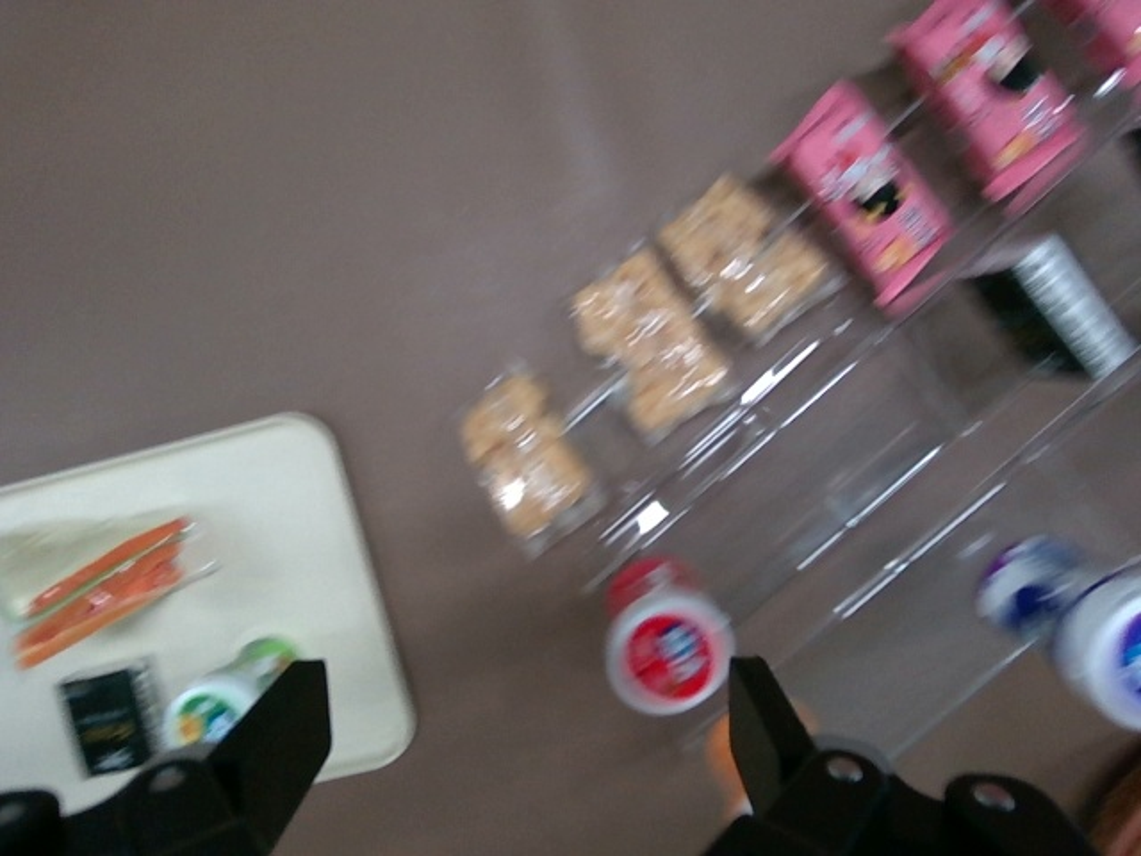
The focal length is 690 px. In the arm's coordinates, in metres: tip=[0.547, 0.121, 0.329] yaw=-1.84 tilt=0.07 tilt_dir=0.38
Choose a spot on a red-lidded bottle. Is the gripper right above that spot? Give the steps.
Red-lidded bottle: pixel (667, 637)
Going straight down, the gripper lands at: (583, 479)
Gap right in the image ≈ 0.043 m
Gap up in the image ≈ -0.058 m
Image right, in the arm's axes = (cos(yaw), sin(yaw)) = (cos(-1.84), sin(-1.84)) = (-0.266, -0.964)
Image up, in the arm's axes = (-sin(yaw), cos(yaw)) = (0.964, -0.266)
Move = gap right · image right + gap up · image up = 0.043 · (-0.266, -0.964) + (-0.058) · (0.964, -0.266) = (-0.067, -0.026) m
Goal = tip + move = (0.547, 0.121) + (-0.067, -0.026) = (0.480, 0.095) m
Distance to move = √((-0.067)² + (-0.026)²) = 0.072 m
Lined up (within 0.02 m)? 0.072 ≥ 0.02, so no
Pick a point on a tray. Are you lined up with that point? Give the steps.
Tray: pixel (302, 534)
Going straight down, the gripper lands at: (583, 479)
Gap right in the image ≈ -0.207 m
Gap up in the image ≈ -0.045 m
Image right, in the arm's axes = (cos(yaw), sin(yaw)) = (cos(-1.84), sin(-1.84)) = (-0.266, -0.964)
Image up, in the arm's axes = (-sin(yaw), cos(yaw)) = (0.964, -0.266)
Move = gap right · image right + gap up · image up = -0.207 · (-0.266, -0.964) + (-0.045) · (0.964, -0.266) = (0.012, 0.212) m
Goal = tip + move = (0.547, 0.121) + (0.012, 0.212) = (0.559, 0.333) m
Distance to move = √(0.012² + 0.212²) = 0.212 m
Lined up (within 0.02 m)? 0.212 ≥ 0.02, so no
